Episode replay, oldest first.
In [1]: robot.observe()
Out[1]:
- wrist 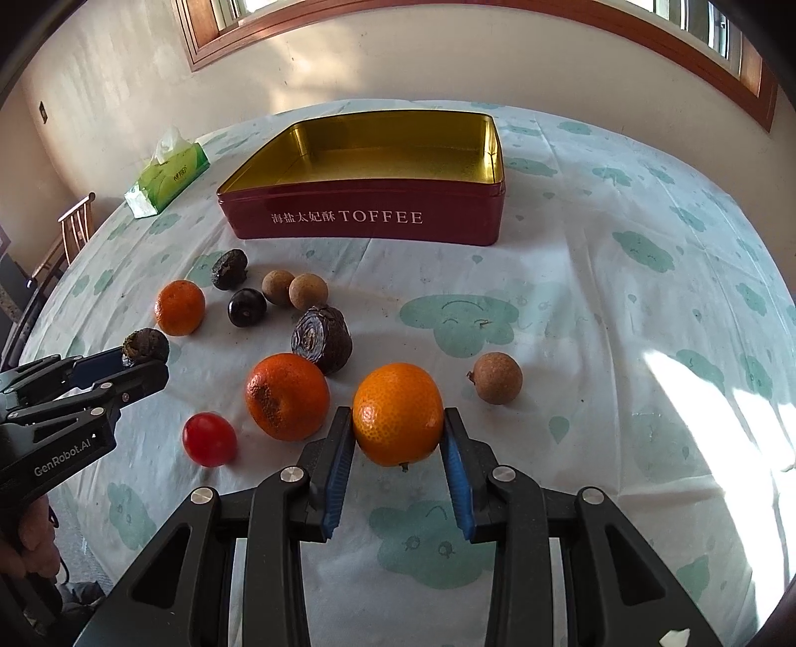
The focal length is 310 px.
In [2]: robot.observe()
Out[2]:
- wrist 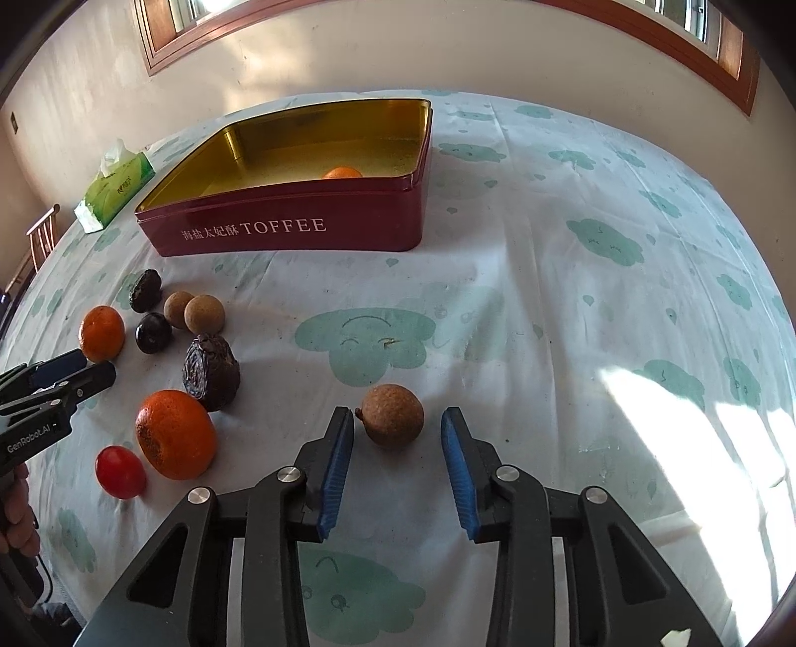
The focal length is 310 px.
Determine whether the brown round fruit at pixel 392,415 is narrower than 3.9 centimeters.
Yes.

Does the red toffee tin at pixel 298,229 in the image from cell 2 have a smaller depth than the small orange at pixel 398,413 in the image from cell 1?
No.

